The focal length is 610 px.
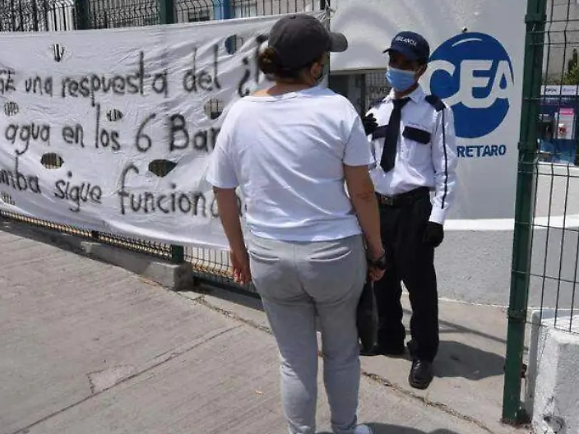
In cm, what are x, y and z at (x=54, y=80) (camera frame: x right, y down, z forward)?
(-198, -115, 527)

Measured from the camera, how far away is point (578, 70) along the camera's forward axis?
2795 millimetres

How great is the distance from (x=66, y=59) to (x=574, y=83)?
4.00 m

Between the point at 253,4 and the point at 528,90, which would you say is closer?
the point at 528,90

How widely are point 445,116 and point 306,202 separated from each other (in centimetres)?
136

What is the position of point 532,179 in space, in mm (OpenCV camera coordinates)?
(1119, -172, 2765)

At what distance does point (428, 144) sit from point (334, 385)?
4.74 feet

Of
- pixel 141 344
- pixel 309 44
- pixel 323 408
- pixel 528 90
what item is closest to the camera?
pixel 309 44

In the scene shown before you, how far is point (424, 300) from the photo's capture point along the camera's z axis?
3351mm

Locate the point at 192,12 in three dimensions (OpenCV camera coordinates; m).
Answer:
(-0.76, -1.60, 4.81)

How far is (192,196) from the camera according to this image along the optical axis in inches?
177

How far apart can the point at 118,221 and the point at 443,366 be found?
9.16 ft

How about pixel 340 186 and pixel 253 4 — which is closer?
pixel 340 186

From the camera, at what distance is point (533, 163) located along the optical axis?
2.68 metres

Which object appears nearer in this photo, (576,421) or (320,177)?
(320,177)

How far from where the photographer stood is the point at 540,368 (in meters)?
2.81

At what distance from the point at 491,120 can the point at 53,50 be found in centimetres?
412

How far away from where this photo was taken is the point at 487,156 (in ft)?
20.2

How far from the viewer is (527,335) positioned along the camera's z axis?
4053 mm

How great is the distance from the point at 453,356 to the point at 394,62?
1815 millimetres

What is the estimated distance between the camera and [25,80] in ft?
18.2

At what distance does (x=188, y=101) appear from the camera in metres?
4.37

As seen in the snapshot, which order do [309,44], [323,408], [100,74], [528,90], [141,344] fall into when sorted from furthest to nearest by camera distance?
[100,74], [141,344], [323,408], [528,90], [309,44]
